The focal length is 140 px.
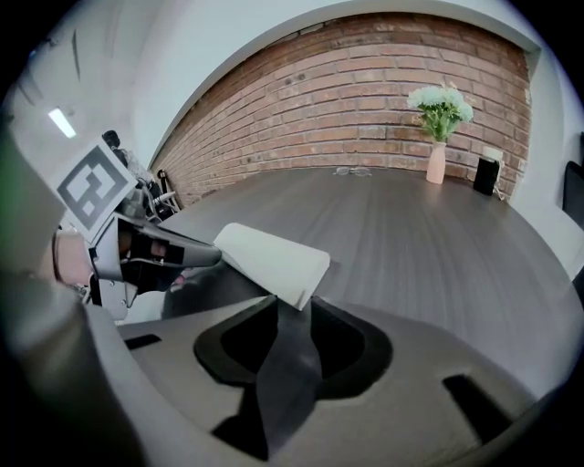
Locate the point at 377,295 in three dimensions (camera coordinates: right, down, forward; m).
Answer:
(0.079, 0.063, 0.111)

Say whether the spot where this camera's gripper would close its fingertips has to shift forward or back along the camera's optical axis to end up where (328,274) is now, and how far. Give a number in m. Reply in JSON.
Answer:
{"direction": "forward", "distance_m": 0.037}

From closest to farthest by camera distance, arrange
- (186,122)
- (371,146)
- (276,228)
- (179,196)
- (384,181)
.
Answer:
(276,228) → (384,181) → (371,146) → (186,122) → (179,196)

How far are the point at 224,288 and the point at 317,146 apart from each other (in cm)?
66.5

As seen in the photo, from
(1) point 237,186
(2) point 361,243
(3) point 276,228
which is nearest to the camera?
(2) point 361,243

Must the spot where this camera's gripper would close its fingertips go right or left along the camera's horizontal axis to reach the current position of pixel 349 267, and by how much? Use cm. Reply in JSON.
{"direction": "right", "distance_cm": 6.9}

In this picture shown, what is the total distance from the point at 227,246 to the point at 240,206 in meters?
0.216

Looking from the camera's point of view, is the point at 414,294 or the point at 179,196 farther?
the point at 179,196

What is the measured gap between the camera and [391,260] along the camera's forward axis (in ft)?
0.457

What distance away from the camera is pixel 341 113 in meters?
0.455

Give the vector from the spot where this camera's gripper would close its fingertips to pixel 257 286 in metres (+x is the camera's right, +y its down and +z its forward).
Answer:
(-0.033, 0.012, 0.039)

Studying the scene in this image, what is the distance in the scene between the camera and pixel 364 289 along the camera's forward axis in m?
0.120

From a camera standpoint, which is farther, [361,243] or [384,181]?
[384,181]

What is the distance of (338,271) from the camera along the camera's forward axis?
0.144 meters

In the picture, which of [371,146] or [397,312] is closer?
[397,312]

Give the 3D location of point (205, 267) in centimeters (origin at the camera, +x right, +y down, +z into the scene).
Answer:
(-13.2, 5.9, 18.3)

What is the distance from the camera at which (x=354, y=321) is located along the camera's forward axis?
0.062 meters

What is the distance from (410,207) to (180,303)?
0.407 meters

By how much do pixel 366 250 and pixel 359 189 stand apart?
224mm

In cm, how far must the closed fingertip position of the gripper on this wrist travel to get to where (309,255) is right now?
4.3

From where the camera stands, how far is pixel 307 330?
0.324ft

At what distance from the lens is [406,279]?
4.52 inches

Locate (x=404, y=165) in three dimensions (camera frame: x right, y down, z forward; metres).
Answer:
(0.450, -0.257, 0.441)

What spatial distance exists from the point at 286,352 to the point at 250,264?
9.3cm

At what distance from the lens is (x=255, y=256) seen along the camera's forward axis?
0.148 metres

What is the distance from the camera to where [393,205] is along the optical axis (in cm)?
23.7

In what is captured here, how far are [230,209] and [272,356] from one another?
35.8cm
